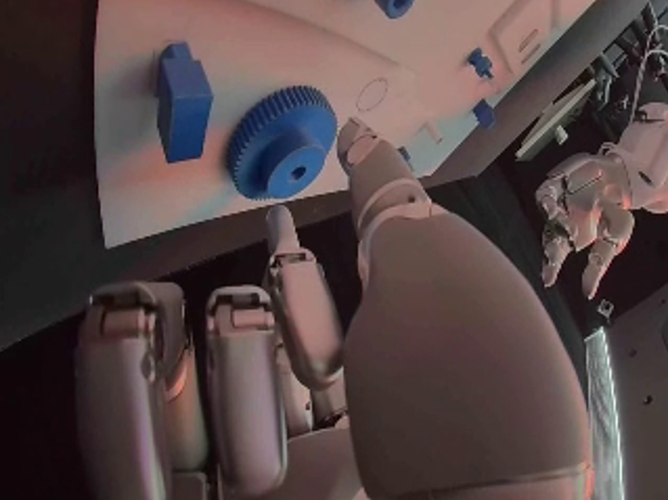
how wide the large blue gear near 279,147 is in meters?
approx. 0.056 metres
